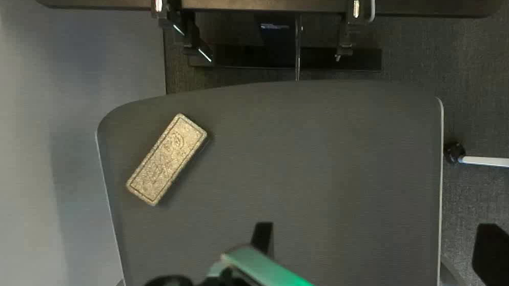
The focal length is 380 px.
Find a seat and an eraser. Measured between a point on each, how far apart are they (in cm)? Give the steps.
Seat: pixel (328, 191), depth ≈ 53.0 cm
Eraser: pixel (167, 159), depth ≈ 50.9 cm
Gap across the image ≈ 22.4 cm
Depth gap = 53.0 − 50.9 = 2.1 cm
Distance = √(gap across the image² + depth gap²) = √(22.4² + 2.1²) = 22.5 cm
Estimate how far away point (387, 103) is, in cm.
50.8
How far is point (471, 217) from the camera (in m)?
1.260
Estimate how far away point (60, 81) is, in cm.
67.0
